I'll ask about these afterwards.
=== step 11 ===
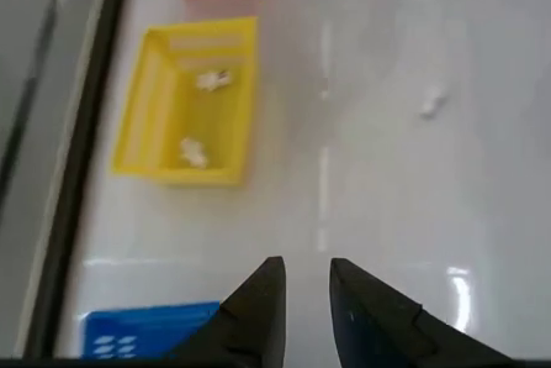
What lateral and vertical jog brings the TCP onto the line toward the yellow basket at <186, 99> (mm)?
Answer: Left by 98 mm, up by 18 mm.
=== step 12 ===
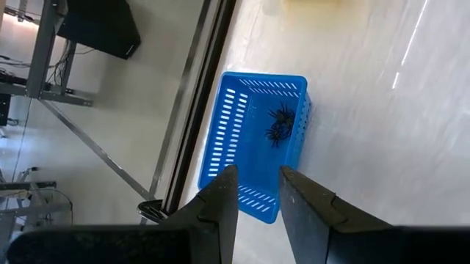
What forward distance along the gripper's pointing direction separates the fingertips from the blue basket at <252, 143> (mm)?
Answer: 204 mm.
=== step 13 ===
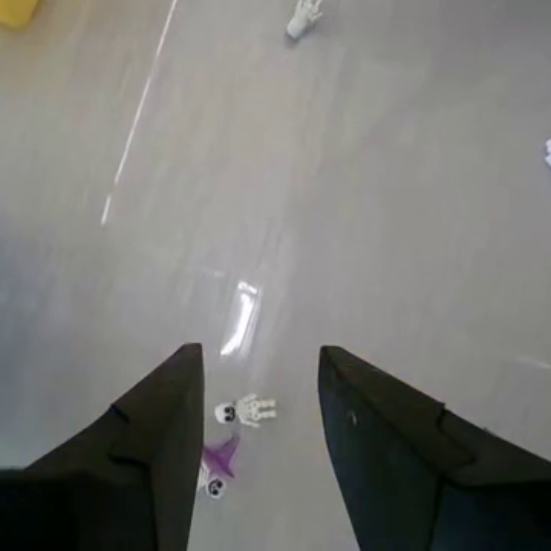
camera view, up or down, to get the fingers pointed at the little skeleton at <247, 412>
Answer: Down.
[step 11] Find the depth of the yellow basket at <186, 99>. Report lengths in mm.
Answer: 405 mm.
